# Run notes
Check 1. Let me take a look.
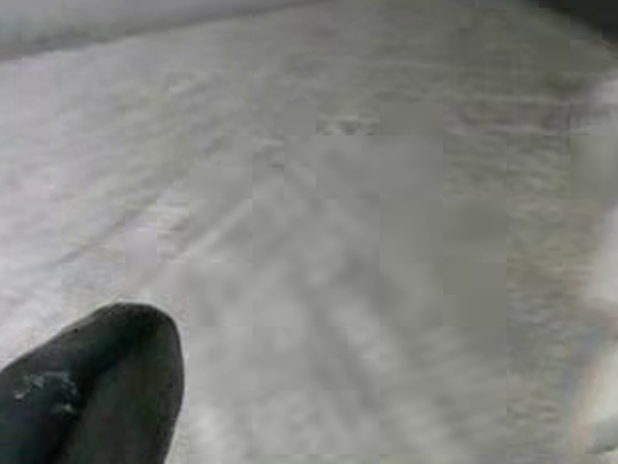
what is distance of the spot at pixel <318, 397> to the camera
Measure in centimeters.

Roughly 62.4 centimeters.

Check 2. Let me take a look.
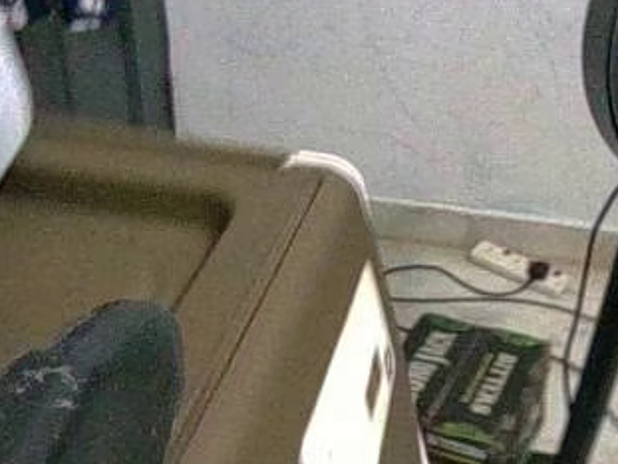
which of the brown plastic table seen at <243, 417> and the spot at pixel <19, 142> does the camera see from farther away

The spot at pixel <19, 142>.

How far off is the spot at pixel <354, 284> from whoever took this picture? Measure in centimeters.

Roughly 28.1 centimeters.

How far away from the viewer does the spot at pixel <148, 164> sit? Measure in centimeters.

Roughly 29.6 centimeters.

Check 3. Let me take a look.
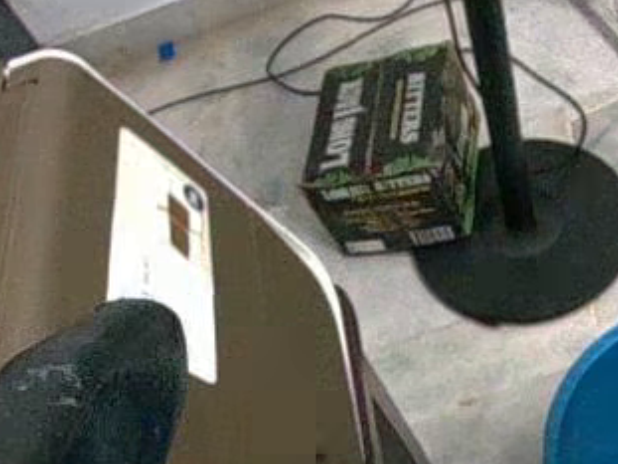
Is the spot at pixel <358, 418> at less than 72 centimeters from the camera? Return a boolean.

True

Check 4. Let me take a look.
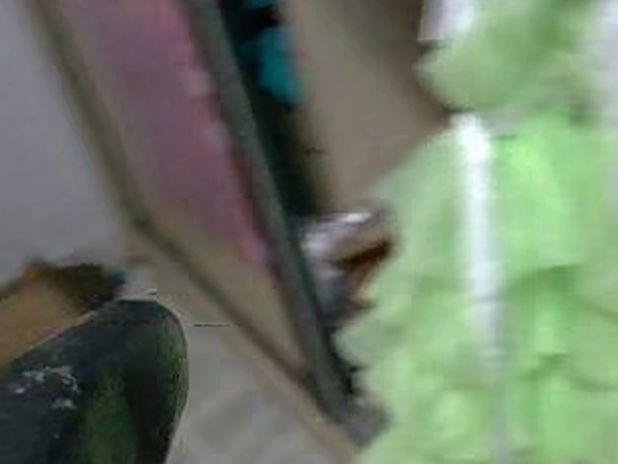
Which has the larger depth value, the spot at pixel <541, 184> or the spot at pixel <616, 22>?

The spot at pixel <541, 184>.

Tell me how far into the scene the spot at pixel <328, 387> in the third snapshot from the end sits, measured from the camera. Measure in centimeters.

Roughly 24.5 centimeters.

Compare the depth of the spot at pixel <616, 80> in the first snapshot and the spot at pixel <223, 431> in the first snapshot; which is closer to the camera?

The spot at pixel <223, 431> in the first snapshot.

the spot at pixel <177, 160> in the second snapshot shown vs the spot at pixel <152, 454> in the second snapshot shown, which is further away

The spot at pixel <177, 160> in the second snapshot shown.

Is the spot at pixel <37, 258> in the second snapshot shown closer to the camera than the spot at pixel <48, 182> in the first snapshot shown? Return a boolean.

True

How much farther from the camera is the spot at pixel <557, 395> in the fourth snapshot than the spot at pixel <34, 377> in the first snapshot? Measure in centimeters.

64.6 centimeters.

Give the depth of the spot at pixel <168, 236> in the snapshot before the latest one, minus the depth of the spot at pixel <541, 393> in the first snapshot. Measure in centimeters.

-27.4 centimeters.

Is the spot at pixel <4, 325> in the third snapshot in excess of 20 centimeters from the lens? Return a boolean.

True

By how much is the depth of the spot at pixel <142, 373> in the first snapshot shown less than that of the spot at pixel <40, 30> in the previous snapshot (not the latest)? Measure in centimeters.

133.4 centimeters.

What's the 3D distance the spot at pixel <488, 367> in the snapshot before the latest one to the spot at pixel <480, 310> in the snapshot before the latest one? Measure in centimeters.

Roughly 7.2 centimeters.

